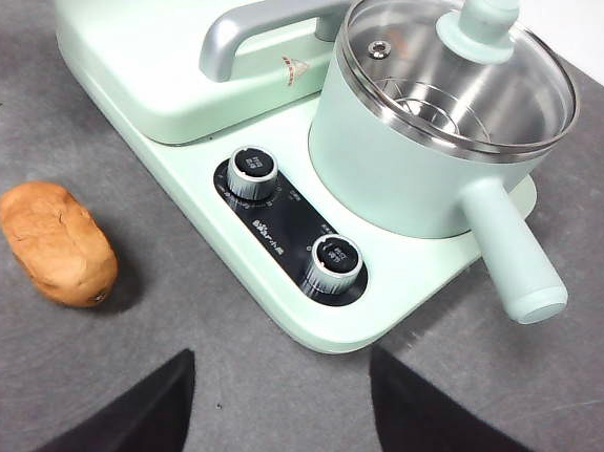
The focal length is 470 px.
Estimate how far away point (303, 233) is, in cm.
31.7
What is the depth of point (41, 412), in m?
0.28
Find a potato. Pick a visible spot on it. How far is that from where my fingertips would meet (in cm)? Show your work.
Where the fingertips would meet: pixel (285, 363), depth ≈ 12.3 cm
Potato: pixel (59, 245), depth ≈ 28.9 cm
Ahead = object depth − fingertip depth = 28.9 − 12.3 = 16.6 cm
Right of the fingertips ≈ -13.6 cm
Down from the fingertips ≈ -3.2 cm
Straight-line distance = √(ahead² + right² + down²) = √(16.6² + (-13.6)² + (-3.2)²) = 21.7 cm
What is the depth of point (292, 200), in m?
0.33
